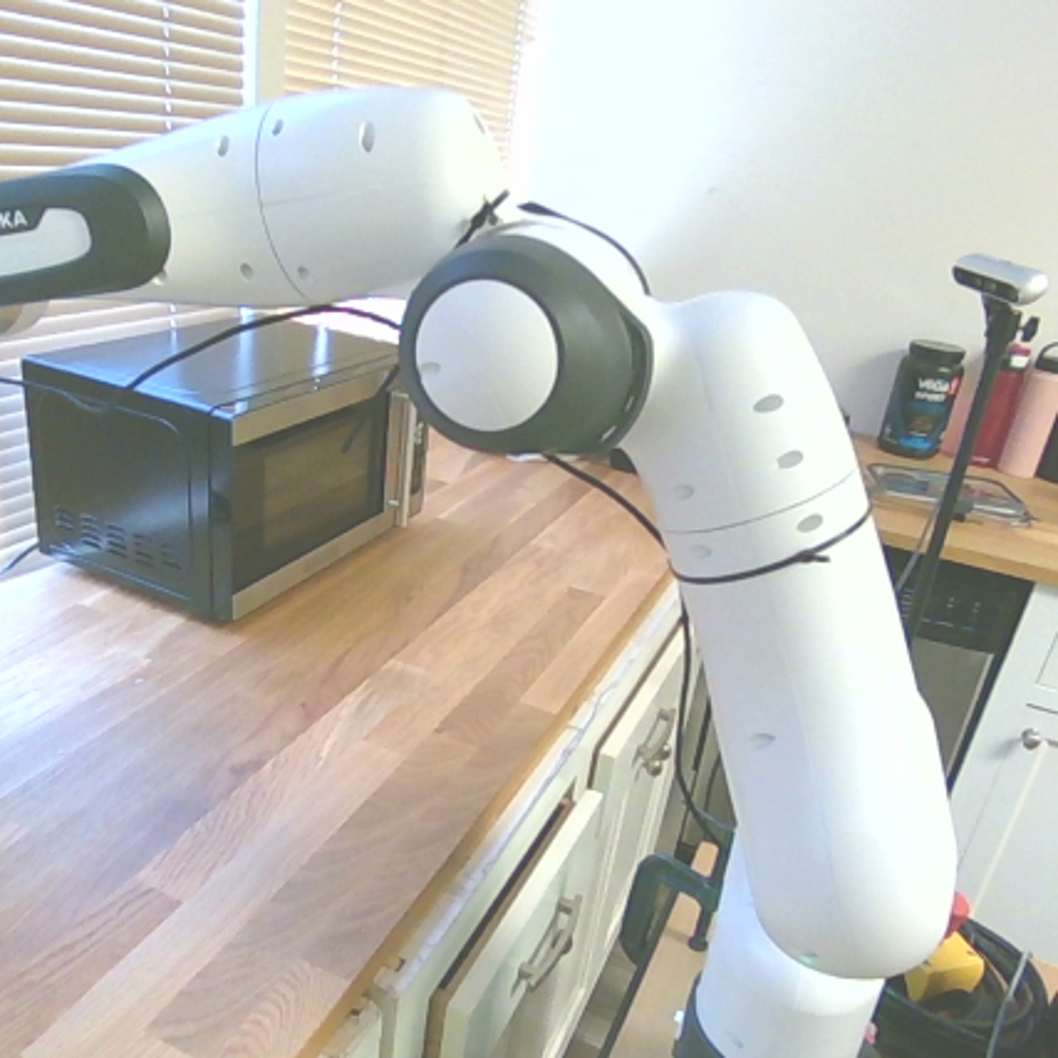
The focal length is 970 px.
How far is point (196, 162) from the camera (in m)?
0.492
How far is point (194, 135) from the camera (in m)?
0.497
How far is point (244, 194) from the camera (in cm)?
49.2
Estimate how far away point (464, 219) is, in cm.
48.8
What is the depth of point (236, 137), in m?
0.493
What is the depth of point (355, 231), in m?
0.491
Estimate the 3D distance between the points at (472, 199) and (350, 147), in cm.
6.4
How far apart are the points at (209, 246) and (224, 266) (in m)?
0.012
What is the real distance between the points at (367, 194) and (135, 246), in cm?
12.1
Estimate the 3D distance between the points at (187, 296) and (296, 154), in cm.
9.8
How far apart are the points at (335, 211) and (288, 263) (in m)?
0.042
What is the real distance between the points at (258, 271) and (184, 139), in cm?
7.2
